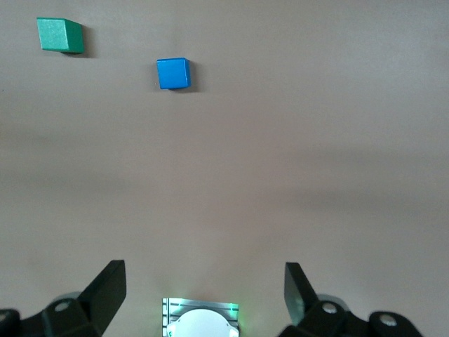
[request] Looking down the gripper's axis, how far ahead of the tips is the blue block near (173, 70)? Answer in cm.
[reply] Roughly 33.2 cm ahead of the tips.
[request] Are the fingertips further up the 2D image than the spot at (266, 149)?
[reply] No.
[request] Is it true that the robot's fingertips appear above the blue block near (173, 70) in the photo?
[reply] No.
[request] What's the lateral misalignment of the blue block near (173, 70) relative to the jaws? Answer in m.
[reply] 0.078 m left.
